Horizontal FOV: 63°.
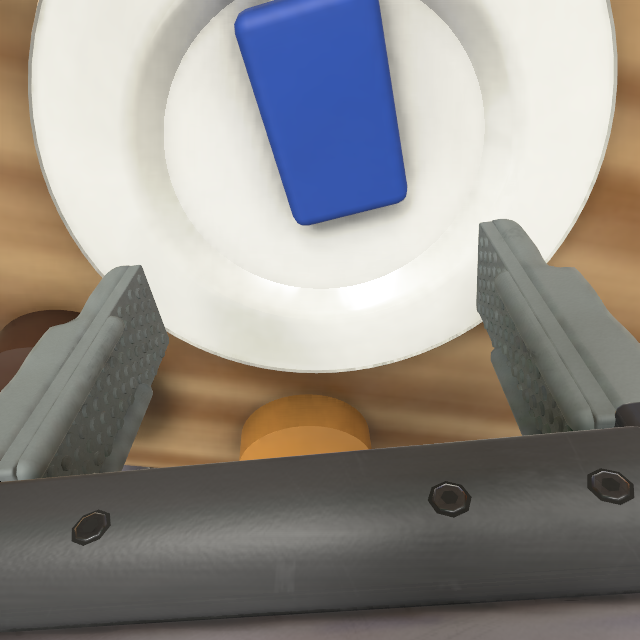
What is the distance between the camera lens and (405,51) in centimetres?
17.5

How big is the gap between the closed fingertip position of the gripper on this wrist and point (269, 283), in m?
0.080

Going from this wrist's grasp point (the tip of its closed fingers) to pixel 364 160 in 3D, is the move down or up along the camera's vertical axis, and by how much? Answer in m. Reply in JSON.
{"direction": "up", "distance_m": 0.046}

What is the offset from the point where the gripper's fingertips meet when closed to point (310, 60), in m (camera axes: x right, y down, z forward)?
(-0.001, -0.071, 0.009)

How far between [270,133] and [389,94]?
42 millimetres

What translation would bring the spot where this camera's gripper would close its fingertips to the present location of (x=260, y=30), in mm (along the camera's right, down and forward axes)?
(-16, -77, 3)

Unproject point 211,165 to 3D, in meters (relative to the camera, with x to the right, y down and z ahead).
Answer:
(-0.041, -0.058, 0.196)

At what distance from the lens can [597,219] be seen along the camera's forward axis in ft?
0.738

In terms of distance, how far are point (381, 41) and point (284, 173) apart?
0.053m

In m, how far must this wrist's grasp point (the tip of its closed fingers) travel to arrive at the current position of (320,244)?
0.071

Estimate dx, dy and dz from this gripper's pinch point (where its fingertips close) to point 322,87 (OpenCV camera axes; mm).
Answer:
(3, -65, 14)

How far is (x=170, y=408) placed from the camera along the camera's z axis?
28.8 cm

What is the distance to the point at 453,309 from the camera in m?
0.231

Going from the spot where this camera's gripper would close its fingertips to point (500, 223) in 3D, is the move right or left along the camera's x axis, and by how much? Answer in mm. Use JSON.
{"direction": "right", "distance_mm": 50}

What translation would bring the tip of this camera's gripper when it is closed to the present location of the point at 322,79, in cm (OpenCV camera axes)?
(0.3, -6.7, 1.3)

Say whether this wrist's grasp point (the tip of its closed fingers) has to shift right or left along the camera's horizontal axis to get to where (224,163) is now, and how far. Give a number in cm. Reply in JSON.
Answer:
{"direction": "left", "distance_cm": 3.4}

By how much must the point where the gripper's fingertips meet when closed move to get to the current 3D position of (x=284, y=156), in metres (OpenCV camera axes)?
(-0.010, -0.047, 0.028)

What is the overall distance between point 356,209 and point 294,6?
0.228 feet

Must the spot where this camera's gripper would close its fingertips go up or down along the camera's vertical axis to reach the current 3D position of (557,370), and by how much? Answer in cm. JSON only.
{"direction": "down", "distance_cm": 1.9}

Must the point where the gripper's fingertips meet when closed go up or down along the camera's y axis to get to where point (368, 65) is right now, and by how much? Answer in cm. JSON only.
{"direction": "up", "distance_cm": 7.0}
